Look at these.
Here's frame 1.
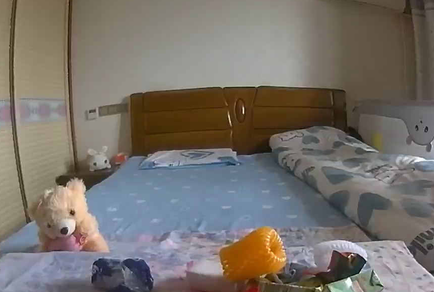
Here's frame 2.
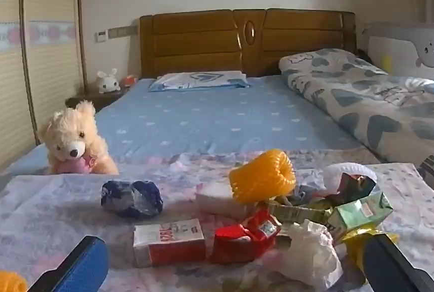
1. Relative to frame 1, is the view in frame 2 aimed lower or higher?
lower
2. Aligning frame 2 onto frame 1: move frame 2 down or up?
down
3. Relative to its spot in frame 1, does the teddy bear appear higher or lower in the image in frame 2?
higher
